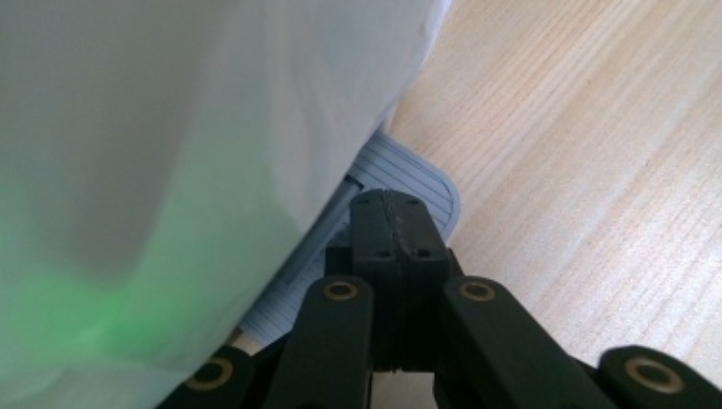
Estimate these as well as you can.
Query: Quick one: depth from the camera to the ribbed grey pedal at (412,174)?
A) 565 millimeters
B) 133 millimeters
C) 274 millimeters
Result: B
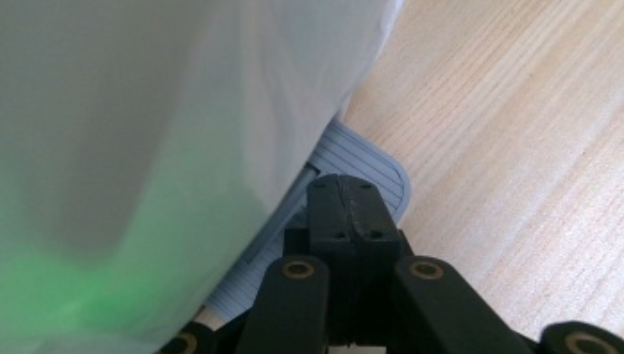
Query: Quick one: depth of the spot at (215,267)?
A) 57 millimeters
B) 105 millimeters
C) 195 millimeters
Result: B
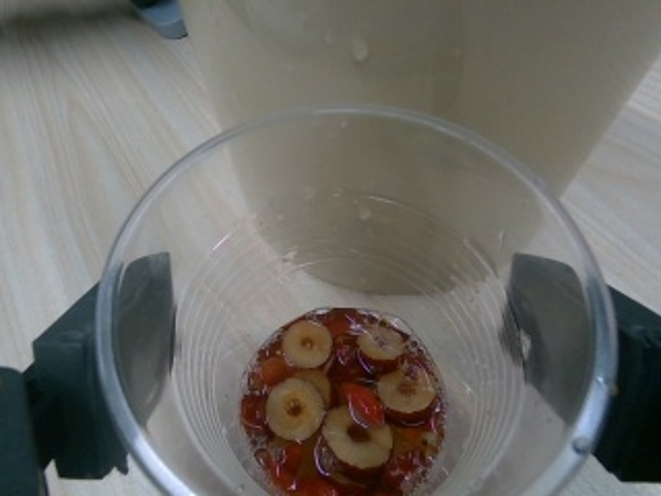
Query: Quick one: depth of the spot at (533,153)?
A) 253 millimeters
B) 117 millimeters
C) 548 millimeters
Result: B
